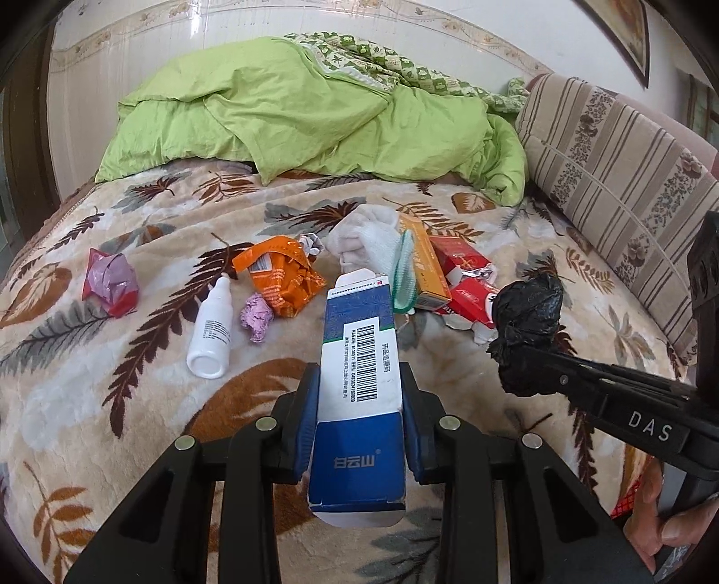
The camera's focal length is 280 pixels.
**Question:** depth of the lilac paper wad
[1] 20 cm
[2] 14 cm
**Answer:** 1

**Question:** Tell me the width of the orange wrapper in the real world.
[1] 7 cm
[2] 31 cm
[3] 14 cm
**Answer:** 1

**Question:** Distance of the leaf-pattern blanket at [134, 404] from the lens?
[1] 7 cm
[2] 13 cm
[3] 10 cm
**Answer:** 2

